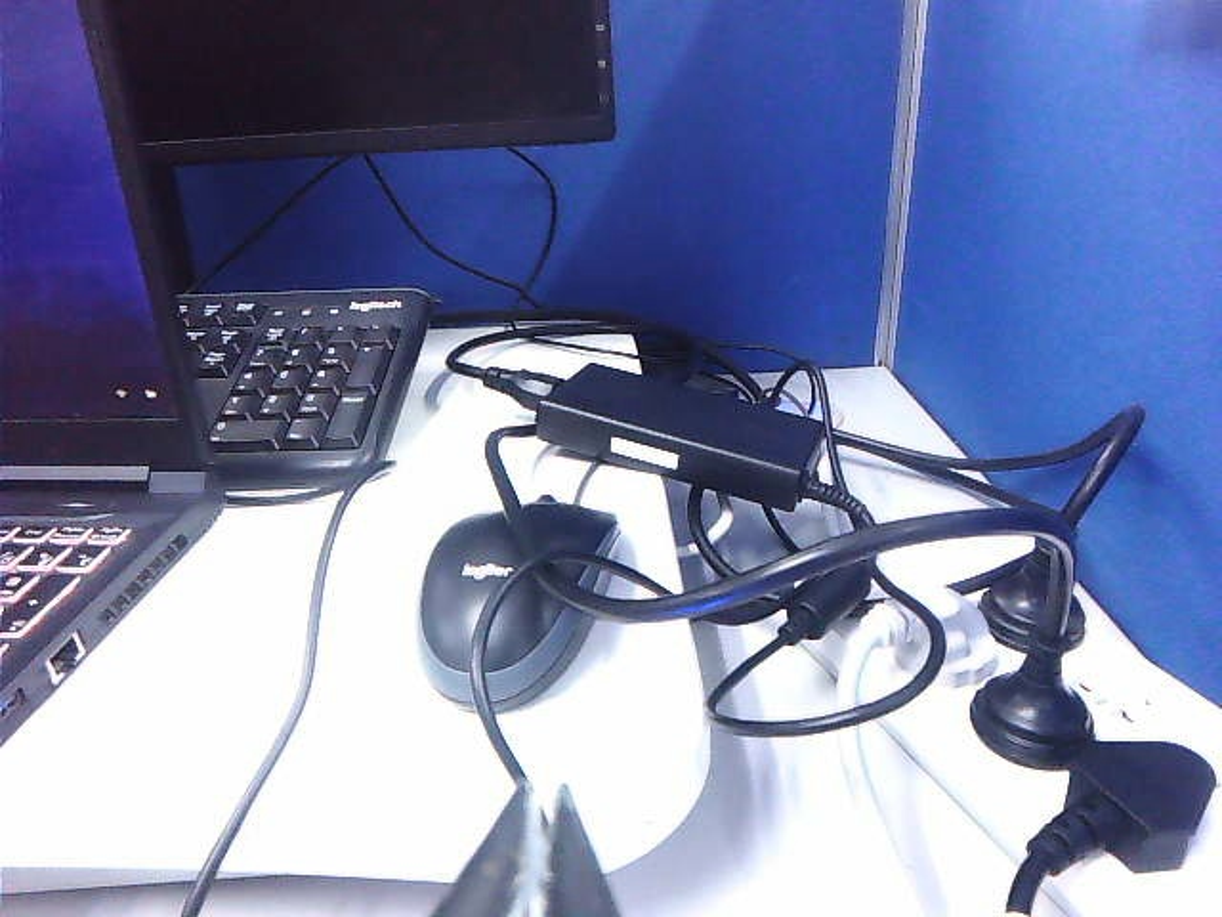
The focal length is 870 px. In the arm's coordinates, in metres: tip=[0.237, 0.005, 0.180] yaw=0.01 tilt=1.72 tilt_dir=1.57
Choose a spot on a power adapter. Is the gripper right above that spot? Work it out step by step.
Power adapter: pixel (676, 436)
Where the gripper would land: below the picture
Offset right in the picture ≈ 0.024 m
Offset up in the picture ≈ 0.294 m
Picture right, in the arm's axes = (cos(yaw), sin(yaw)) = (cos(0.01), sin(0.01)) = (1.000, 0.010)
Picture up, in the arm's axes = (-sin(yaw), cos(yaw)) = (-0.010, 1.000)
Move = offset right × picture right + offset up × picture up = 0.024 × (1.000, 0.010) + 0.294 × (-0.010, 1.000) = (0.021, 0.294) m
Goal = tip + move = (0.237, 0.005) + (0.021, 0.294) = (0.258, 0.299) m
Length of the move = √(0.021² + 0.294²) = 0.295 m
Lined up (within 0.02 m)? 0.295 ≥ 0.02, so no
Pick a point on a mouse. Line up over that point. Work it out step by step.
Mouse: pixel (506, 604)
Where the gripper would land: below the picture
Offset right in the picture ≈ -0.034 m
Offset up in the picture ≈ 0.156 m
Picture right, in the arm's axes = (cos(yaw), sin(yaw)) = (cos(0.01), sin(0.01)) = (1.000, 0.010)
Picture up, in the arm's axes = (-sin(yaw), cos(yaw)) = (-0.010, 1.000)
Move = offset right × picture right + offset up × picture up = -0.034 × (1.000, 0.010) + 0.156 × (-0.010, 1.000) = (-0.036, 0.156) m
Goal = tip + move = (0.237, 0.005) + (-0.036, 0.156) = (0.201, 0.161) m
Length of the move = √((-0.036)² + 0.156²) = 0.160 m
Lined up to begin with (within 0.02 m)? 0.160 ≥ 0.02, so no
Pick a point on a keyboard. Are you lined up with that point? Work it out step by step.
Keyboard: pixel (306, 363)
Where the gripper would land: below the picture
Offset right in the picture ≈ -0.167 m
Offset up in the picture ≈ 0.365 m
Picture right, in the arm's axes = (cos(yaw), sin(yaw)) = (cos(0.01), sin(0.01)) = (1.000, 0.010)
Picture up, in the arm's axes = (-sin(yaw), cos(yaw)) = (-0.010, 1.000)
Move = offset right × picture right + offset up × picture up = -0.167 × (1.000, 0.010) + 0.365 × (-0.010, 1.000) = (-0.171, 0.363) m
Goal = tip + move = (0.237, 0.005) + (-0.171, 0.363) = (0.066, 0.368) m
Length of the move = √((-0.171)² + 0.363²) = 0.401 m
Lined up (within 0.02 m)? 0.401 ≥ 0.02, so no
